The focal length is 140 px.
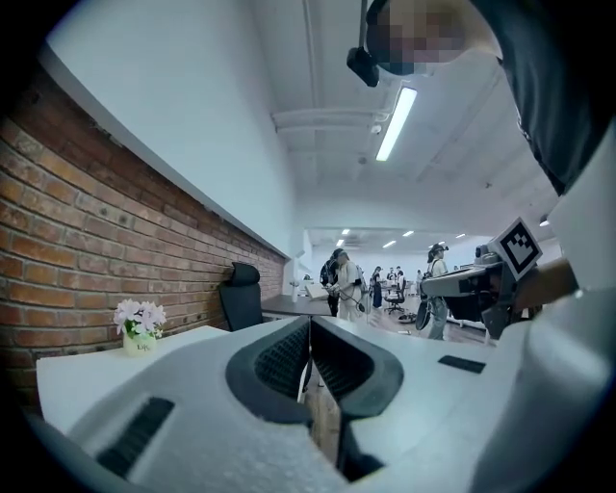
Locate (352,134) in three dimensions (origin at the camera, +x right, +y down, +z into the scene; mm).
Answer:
(682, -1679, 1817)

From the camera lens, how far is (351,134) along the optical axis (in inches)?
71.85

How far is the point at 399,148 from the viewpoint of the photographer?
208.0 cm

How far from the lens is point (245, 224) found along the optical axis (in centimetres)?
105.8

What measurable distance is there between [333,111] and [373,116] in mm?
457

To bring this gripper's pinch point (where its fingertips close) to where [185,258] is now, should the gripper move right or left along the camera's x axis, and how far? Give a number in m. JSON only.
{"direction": "left", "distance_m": 0.660}

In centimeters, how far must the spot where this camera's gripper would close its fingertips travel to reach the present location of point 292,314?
130.8

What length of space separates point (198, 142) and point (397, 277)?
549.7cm

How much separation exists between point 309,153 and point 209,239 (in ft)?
7.314

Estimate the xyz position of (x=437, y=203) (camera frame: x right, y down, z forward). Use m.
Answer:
(3.208, -1.042, 2.802)

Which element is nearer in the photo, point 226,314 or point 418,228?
point 226,314

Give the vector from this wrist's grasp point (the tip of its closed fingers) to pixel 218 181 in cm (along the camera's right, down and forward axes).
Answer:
(-50.7, -41.3, 58.9)

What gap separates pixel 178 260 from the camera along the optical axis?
595 millimetres

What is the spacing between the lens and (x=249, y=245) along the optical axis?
55.31 inches

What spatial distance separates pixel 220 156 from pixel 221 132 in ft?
0.500

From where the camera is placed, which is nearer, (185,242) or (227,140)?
(185,242)

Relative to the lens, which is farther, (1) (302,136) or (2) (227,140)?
(1) (302,136)

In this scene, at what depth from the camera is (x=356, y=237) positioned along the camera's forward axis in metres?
4.846

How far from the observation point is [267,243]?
1.594 meters

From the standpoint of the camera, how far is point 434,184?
2.893m

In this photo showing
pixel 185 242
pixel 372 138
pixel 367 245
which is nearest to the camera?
pixel 185 242

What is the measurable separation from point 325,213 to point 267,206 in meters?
1.795

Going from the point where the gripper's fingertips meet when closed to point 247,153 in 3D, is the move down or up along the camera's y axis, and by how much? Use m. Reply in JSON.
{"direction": "up", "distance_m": 0.779}

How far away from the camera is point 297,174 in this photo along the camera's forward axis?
2.876 m

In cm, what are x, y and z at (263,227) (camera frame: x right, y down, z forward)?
(-44.0, -18.1, 140.6)

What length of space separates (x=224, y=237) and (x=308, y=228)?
7.380ft

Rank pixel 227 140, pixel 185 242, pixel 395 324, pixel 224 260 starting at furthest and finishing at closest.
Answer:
pixel 395 324 > pixel 224 260 > pixel 227 140 > pixel 185 242
